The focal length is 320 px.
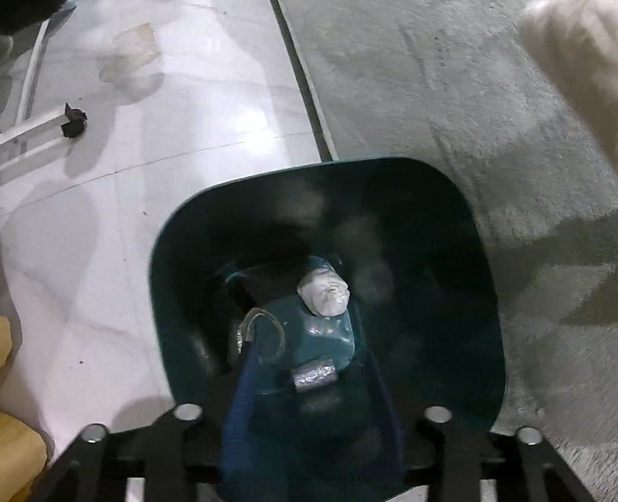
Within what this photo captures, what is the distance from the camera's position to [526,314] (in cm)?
17.7

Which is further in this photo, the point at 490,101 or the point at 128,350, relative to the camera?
the point at 128,350

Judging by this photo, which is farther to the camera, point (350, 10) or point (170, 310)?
point (350, 10)

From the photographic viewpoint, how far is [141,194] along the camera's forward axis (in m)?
0.44

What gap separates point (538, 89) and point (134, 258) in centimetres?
49.0

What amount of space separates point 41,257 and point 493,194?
22.64 inches

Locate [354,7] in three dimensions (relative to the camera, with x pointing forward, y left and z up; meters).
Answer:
(0.269, -0.048, 0.259)

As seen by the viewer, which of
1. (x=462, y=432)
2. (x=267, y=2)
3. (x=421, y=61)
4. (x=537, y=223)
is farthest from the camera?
(x=267, y=2)

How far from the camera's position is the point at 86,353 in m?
0.38

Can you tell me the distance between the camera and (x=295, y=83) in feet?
1.73

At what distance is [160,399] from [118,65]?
592mm

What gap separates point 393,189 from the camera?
216mm

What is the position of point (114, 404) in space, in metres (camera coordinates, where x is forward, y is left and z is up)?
(0.374, 0.288, -0.222)

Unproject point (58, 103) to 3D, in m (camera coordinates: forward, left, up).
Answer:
(0.421, 0.468, 0.285)

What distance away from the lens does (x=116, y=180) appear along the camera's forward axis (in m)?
0.43

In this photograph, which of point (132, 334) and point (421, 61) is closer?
point (421, 61)

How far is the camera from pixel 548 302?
0.519ft

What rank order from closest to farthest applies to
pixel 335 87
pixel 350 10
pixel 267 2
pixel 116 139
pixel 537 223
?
pixel 537 223 → pixel 350 10 → pixel 335 87 → pixel 116 139 → pixel 267 2

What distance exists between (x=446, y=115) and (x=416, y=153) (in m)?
0.05

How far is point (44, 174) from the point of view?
0.40 metres

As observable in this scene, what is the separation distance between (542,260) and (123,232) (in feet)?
1.61

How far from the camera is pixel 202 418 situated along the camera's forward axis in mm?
74

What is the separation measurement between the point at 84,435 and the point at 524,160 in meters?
0.24
